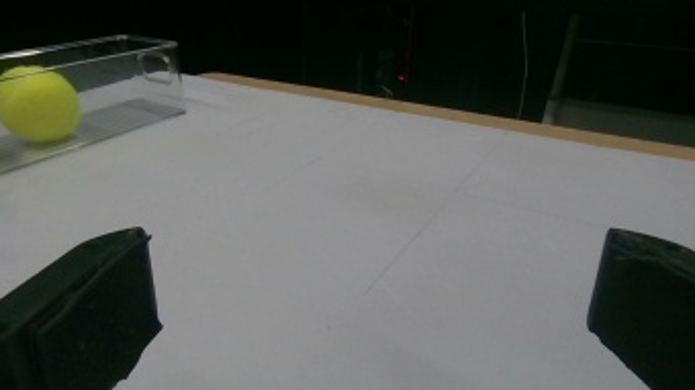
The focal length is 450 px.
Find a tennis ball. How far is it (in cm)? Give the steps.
Location: (35, 103)
Edge pixels: (35, 66), (35, 141)
Apparent span = 141 - 66 = 75 px
Physical span: about 6.0 cm
Depth = focal length * physical span / apparent span = 450 * 6.0 / 75 = 36.0 cm
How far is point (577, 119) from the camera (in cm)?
149.4
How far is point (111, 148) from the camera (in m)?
0.403
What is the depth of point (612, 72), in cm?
142.4
